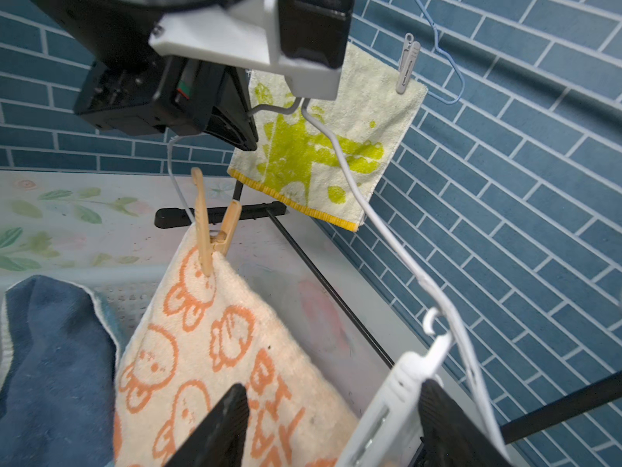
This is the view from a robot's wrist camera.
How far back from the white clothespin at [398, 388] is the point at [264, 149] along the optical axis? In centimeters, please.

33.2

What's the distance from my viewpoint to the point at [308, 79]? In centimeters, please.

13.5

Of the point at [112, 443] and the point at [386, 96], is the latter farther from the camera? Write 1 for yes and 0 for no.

1

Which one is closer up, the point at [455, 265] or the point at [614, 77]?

point at [614, 77]

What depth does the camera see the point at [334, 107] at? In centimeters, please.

40.2

